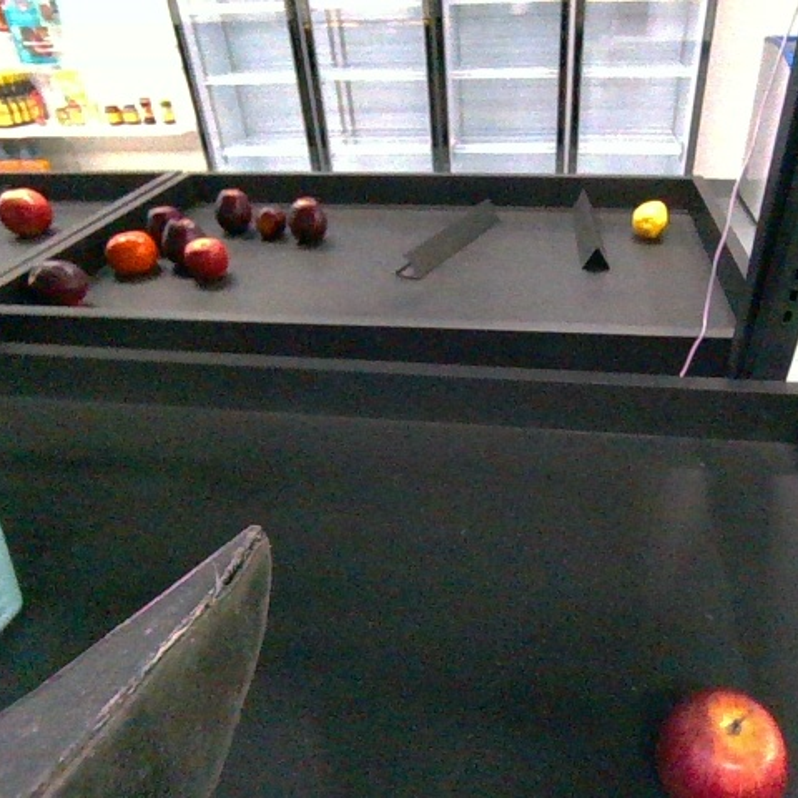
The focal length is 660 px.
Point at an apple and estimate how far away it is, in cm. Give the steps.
Pixel: (722, 747)
Edges: (657, 743), (783, 743)
Span in the image = 783 − 657 = 126 px
True span ≈ 8.0 cm
Distance from the camera = focal length × true span / span in the image = 660 × 8.0 / 126 = 41.9 cm
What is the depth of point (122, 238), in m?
1.257
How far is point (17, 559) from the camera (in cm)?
62.8
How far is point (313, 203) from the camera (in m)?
1.363
